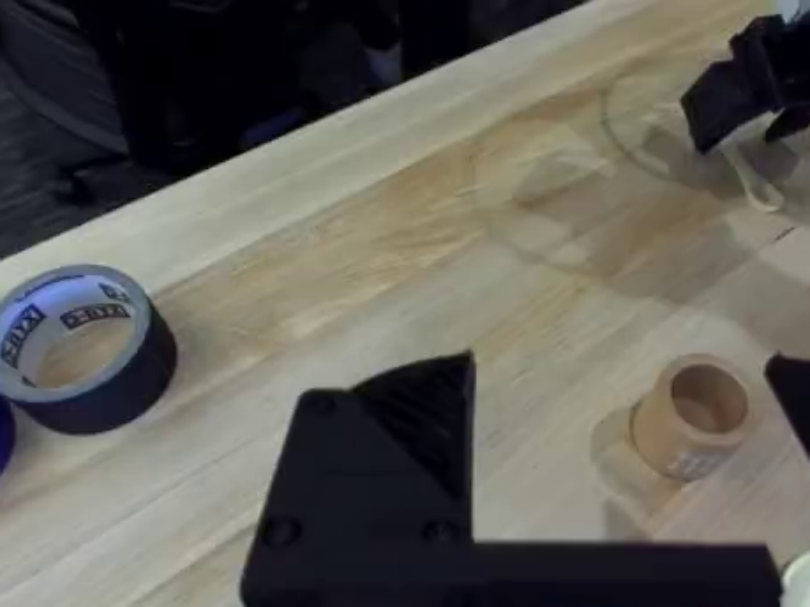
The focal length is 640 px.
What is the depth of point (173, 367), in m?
0.414
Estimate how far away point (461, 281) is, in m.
0.465
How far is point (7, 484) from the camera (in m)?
0.372
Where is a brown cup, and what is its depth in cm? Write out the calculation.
Position in the image: (669, 429)
Edge pixels: (648, 462), (737, 372)
Size in pixels = √((737 - 648)² + (462 - 372)²) = 127 px
True size ≈ 7.6 cm
Distance = focal length · true size / size in pixels = 640 · 7.6 / 127 = 38.3 cm
